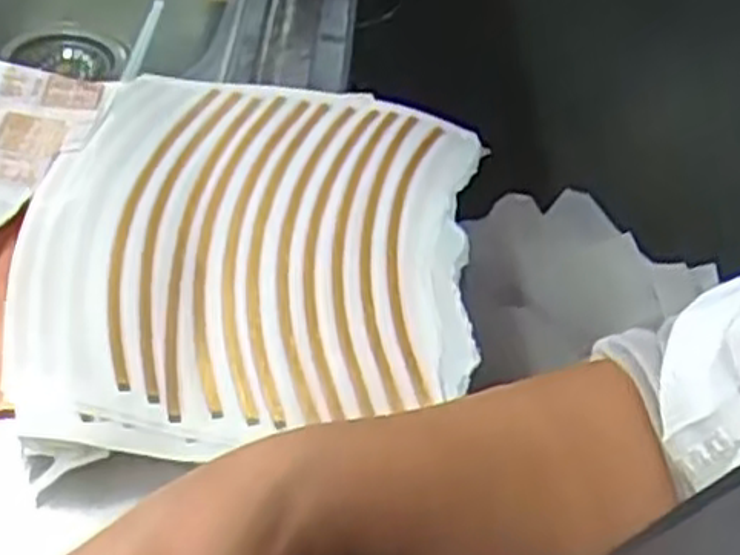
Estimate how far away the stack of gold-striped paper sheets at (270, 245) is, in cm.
49.2
